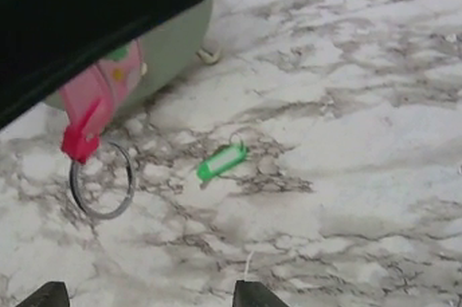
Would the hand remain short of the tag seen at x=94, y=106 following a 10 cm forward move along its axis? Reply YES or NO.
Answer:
NO
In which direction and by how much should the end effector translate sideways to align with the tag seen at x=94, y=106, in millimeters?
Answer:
16 left
